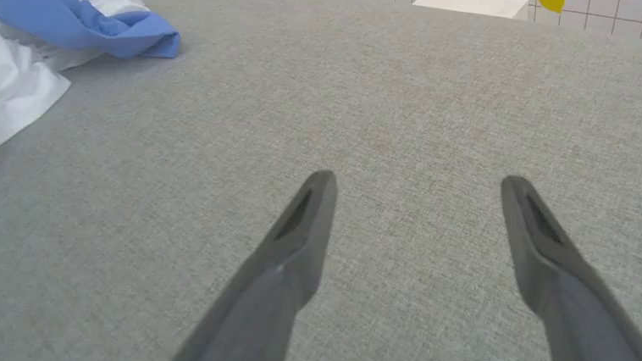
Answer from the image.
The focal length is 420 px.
Measured from the camera, pixel (x=523, y=274) is eight centimetres away.
Pixel (x=285, y=39) appears at a camera distance of thirty-three centimetres.
Out of pixel (x=235, y=214) and pixel (x=94, y=138), the one further from the camera is pixel (x=94, y=138).
